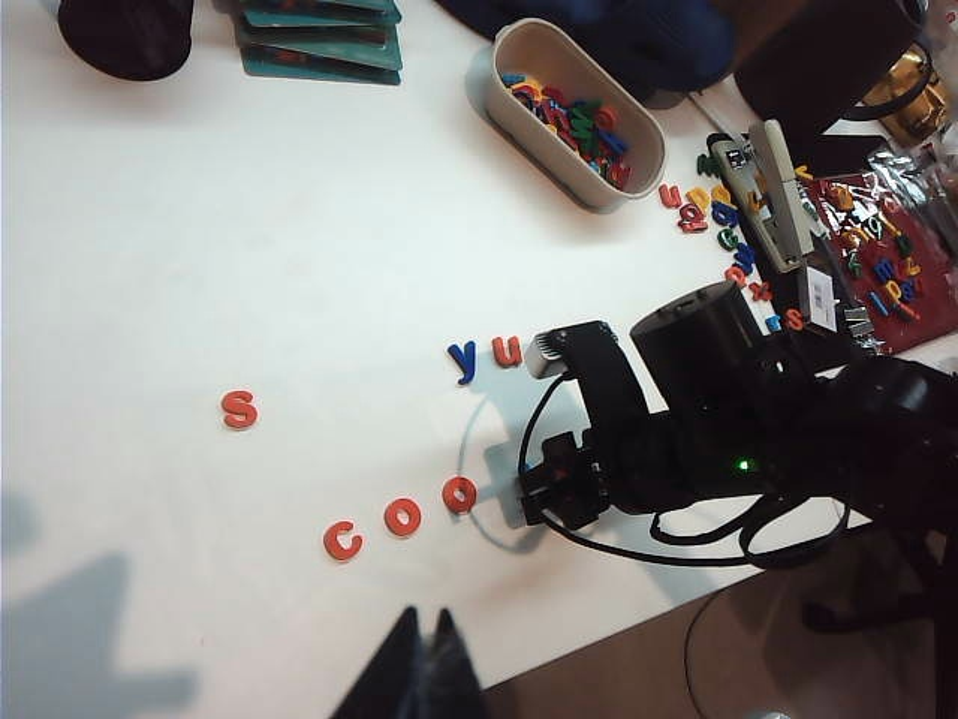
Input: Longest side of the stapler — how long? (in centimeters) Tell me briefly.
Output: The true length of the stapler, not its pixel size, is 15.1 cm.
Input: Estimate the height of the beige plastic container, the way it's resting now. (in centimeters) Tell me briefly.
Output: The beige plastic container rises 4.0 cm from the table.
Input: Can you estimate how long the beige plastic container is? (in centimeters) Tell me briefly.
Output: A ruler laid along the beige plastic container would read about 18.8 cm.
